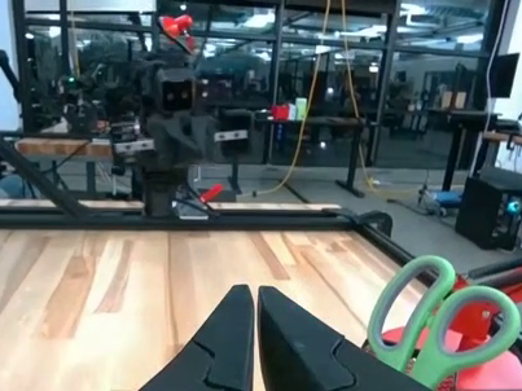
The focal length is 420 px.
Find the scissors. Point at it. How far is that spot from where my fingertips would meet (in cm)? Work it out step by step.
Where the fingertips would meet: pixel (264, 302), depth ~ 10.9 cm
Scissors: pixel (439, 363), depth ~ 23.1 cm
Ahead = object depth - fingertip depth = 23.1 - 10.9 = 12.2 cm
Right of the fingertips ~ 10.8 cm
Down from the fingertips ~ 5.4 cm
Straight-line distance = sqrt(ahead**2 + right**2 + down**2) = sqrt(12.2**2 + 10.8**2 + 5.4**2) = 17.2 cm
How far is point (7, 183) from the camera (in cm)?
166.2
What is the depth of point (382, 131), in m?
4.68
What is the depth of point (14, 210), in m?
0.74
